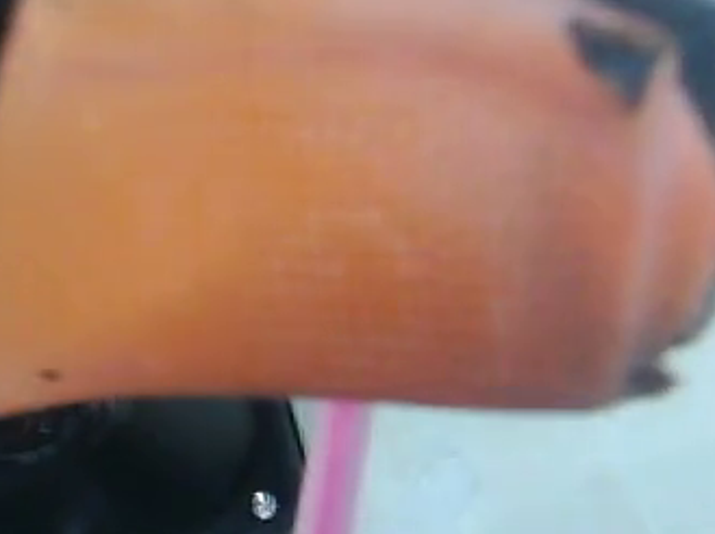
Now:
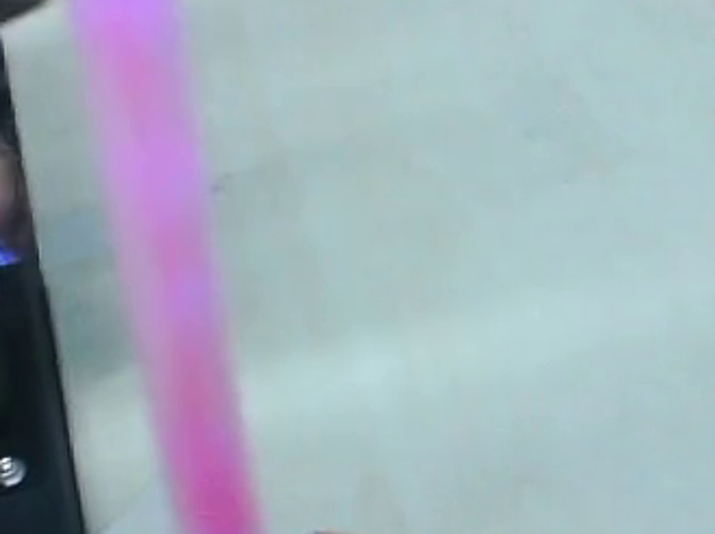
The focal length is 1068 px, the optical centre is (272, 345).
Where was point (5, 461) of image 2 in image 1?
[259, 495]
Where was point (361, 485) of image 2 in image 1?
[595, 500]
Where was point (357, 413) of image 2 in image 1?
[582, 433]
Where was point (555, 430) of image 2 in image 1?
out of view
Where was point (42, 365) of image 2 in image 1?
[280, 409]
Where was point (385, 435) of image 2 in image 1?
[613, 452]
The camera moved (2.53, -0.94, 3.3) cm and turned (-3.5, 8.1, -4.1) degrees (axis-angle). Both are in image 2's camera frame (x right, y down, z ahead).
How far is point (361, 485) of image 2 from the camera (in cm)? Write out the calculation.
Match in image 1: (595, 500)
Lens distortion: small
With the camera's turn undone = (595, 500) rotated by (3.5, -8.1, 4.1) degrees = (425, 447)
Disparity in x = 425 − 361 = 64 px
Pixels from centre = 425 − 272 = 153 px
Depth = (focal length × move right − pixels from centre × move ahead) / disparity = (1068 × 2.53 − 153 × 3.3) / 64 = (2702.04 − 504.9) / 64 = 2197.14 / 64 = 34.3 cm
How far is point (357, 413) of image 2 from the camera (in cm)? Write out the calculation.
Match in image 1: (582, 433)
Lens distortion: small
With the camera's turn undone = (582, 433) rotated by (3.5, -8.1, 4.1) degrees = (419, 382)
Disparity in x = 419 − 357 = 62 px
Pixels from centre = 419 − 272 = 147 px
Depth = (focal length × move right − pixels from centre × move ahead) / disparity = (1068 × 2.53 − 147 × 3.3) / 62 = (2702.04 − 485.1) / 62 = 2216.94 / 62 = 35.8 cm
